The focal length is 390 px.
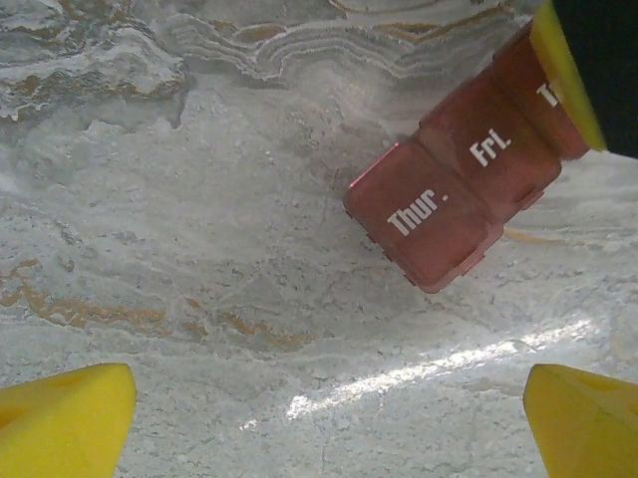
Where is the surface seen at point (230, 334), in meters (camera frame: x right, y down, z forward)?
(-0.034, 0.034, 0.142)

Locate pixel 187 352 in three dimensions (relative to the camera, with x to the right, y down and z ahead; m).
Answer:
(-0.050, 0.041, 0.142)

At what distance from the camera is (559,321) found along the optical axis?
0.142 m

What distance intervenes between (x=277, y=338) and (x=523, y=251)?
0.308 feet

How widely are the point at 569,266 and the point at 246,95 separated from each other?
5.11 inches

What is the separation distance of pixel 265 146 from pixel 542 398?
0.108 m

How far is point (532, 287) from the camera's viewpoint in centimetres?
14.0

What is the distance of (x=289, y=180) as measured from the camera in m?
0.137

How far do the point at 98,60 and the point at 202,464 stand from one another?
0.494ft

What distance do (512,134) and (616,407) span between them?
0.076 meters

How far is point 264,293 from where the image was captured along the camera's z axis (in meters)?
0.140

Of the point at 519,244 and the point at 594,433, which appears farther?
the point at 519,244

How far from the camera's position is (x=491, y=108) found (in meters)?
0.112

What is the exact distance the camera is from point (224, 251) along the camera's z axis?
0.456 ft

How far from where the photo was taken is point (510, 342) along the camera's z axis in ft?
0.466

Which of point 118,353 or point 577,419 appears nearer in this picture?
point 577,419

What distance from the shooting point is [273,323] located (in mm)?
141

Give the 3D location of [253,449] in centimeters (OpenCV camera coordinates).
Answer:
(-2.6, 7.9, 14.5)

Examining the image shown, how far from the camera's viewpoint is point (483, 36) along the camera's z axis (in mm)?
133

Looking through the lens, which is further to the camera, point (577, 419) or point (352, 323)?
point (352, 323)

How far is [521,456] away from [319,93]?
0.153m
